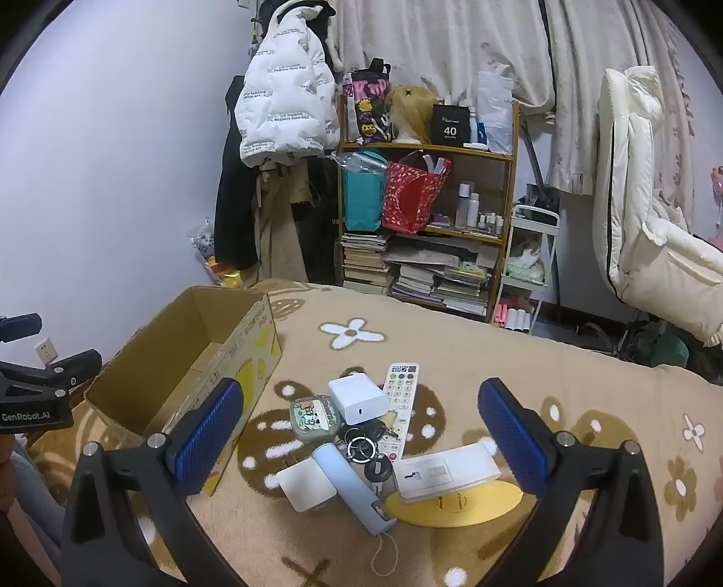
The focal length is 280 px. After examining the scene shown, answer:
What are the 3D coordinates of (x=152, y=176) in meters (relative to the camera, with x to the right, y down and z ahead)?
(-0.862, -0.503, 0.824)

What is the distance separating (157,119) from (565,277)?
78.59 inches

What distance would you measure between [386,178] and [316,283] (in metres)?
0.577

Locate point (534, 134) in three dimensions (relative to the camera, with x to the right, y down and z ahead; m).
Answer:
(0.772, -0.729, 0.898)

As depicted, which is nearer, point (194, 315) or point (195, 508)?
point (195, 508)

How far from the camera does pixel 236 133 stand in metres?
0.883

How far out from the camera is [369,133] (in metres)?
0.957

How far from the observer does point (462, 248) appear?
1108 mm

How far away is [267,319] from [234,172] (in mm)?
873

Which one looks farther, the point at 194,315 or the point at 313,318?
the point at 313,318

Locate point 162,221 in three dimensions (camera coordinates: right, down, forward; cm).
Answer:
(-85.0, -33.0, 93.6)

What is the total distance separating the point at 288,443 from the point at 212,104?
1402mm

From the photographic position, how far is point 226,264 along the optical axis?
3.641 feet

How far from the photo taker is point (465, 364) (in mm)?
393

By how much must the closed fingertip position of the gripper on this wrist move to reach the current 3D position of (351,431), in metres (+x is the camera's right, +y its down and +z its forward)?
(-0.012, 0.107, 0.146)

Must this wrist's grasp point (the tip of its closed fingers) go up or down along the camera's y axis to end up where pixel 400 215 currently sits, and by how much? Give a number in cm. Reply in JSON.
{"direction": "up", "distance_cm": 34.4}

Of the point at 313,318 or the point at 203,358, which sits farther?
the point at 313,318

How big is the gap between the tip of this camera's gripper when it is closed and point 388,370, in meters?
0.266

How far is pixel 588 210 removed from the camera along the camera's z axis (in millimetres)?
910

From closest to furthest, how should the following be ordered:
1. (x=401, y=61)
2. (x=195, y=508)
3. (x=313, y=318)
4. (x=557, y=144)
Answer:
(x=195, y=508)
(x=313, y=318)
(x=557, y=144)
(x=401, y=61)

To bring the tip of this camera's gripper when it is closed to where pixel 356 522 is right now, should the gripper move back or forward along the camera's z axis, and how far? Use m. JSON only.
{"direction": "forward", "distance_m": 0.070}

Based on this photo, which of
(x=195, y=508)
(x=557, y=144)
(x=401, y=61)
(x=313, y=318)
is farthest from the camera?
(x=401, y=61)

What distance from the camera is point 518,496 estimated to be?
19.9 centimetres

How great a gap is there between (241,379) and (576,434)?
428 millimetres

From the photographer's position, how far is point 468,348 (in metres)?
0.427

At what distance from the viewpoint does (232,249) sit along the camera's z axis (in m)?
1.068

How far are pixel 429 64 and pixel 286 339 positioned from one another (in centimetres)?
125.0
